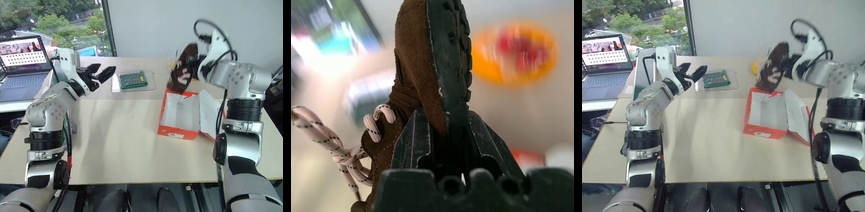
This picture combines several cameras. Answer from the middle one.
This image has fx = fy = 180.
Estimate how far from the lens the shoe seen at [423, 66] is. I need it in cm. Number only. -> 7.0
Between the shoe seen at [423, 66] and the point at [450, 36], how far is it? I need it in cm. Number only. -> 1.6
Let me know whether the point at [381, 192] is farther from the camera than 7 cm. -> no
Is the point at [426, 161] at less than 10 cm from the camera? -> yes
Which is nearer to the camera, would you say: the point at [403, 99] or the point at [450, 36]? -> point at [450, 36]
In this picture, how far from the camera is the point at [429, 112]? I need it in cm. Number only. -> 7.2
